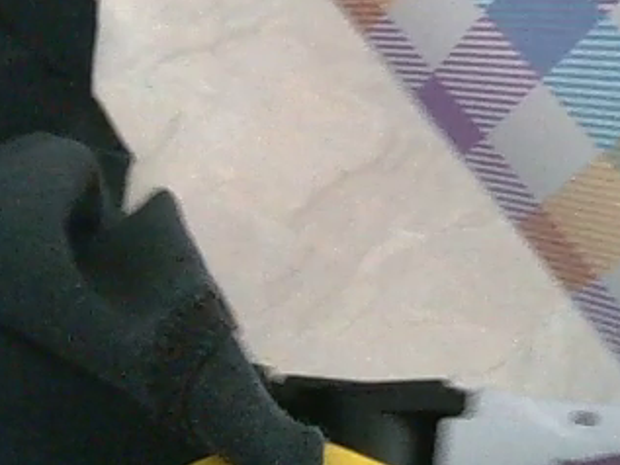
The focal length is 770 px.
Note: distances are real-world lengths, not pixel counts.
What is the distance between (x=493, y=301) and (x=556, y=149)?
0.178 meters

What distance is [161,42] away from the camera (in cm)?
64.0

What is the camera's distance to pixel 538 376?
0.632 metres

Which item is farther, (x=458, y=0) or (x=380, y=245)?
(x=458, y=0)

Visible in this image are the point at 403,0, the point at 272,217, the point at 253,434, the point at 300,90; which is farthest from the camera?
the point at 403,0

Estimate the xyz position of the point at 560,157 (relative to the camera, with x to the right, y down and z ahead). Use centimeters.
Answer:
(23.7, -7.2, 73.4)

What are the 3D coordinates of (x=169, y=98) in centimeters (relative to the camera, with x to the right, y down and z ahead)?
(-11.4, -10.8, 61.1)

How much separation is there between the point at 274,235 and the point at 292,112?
0.431 ft

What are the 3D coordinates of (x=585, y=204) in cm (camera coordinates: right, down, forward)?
(26.0, -2.7, 73.2)

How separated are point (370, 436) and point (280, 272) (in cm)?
31.9

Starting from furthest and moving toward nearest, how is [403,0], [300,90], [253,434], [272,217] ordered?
[403,0], [300,90], [272,217], [253,434]

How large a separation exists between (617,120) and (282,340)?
0.366 metres

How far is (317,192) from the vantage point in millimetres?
629

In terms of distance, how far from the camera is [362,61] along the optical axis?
0.743 m

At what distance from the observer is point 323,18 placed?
75.2cm

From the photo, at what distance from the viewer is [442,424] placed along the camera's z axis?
0.253 metres

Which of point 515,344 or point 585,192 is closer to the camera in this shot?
point 515,344

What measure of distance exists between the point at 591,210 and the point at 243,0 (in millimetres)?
382

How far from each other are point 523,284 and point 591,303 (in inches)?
4.96

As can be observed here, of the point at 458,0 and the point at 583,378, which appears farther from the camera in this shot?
the point at 458,0

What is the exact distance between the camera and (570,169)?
732mm

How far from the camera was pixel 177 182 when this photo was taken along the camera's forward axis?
1.879 feet

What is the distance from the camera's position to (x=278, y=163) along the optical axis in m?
0.628
